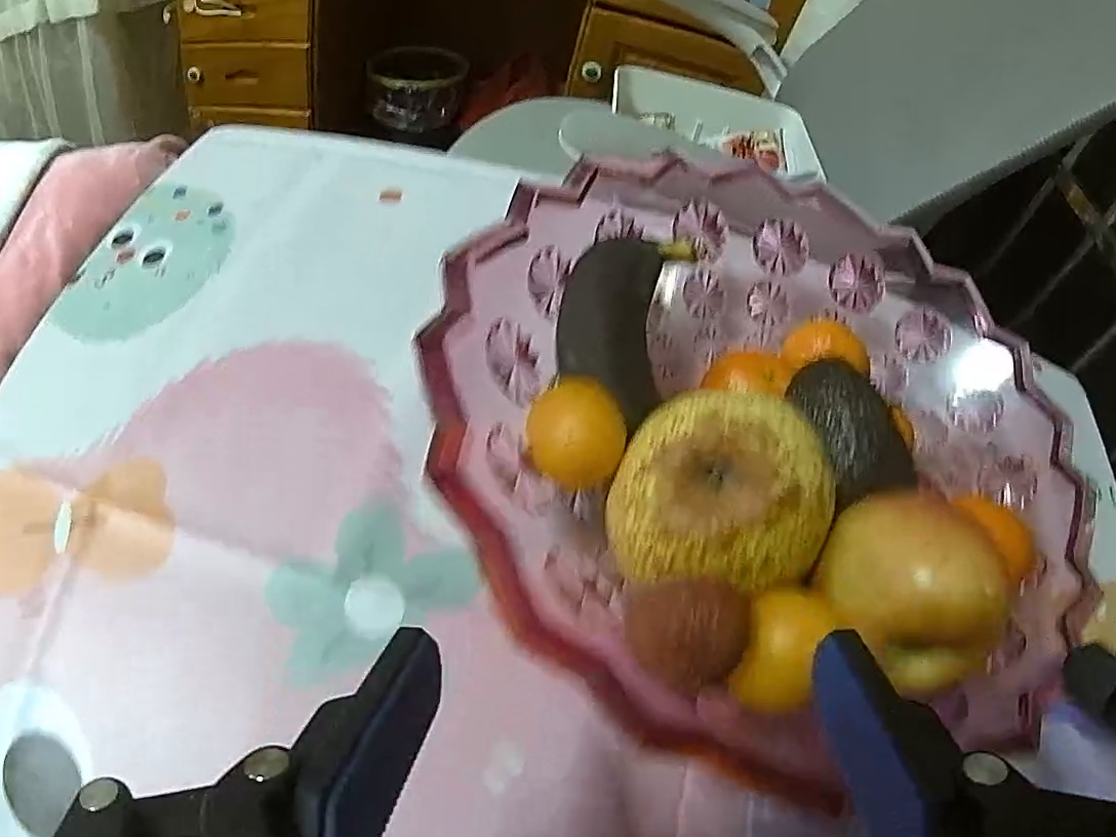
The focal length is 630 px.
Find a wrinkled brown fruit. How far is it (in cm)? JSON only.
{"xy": [687, 626], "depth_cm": 14.8}
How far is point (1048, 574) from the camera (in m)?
0.209
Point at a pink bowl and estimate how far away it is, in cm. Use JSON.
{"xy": [501, 439], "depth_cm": 18.5}
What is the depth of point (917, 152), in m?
0.443
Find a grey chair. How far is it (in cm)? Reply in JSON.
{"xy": [983, 60], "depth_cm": 39.4}
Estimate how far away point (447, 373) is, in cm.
16.9
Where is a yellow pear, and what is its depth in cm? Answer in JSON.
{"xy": [718, 492], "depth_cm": 17.0}
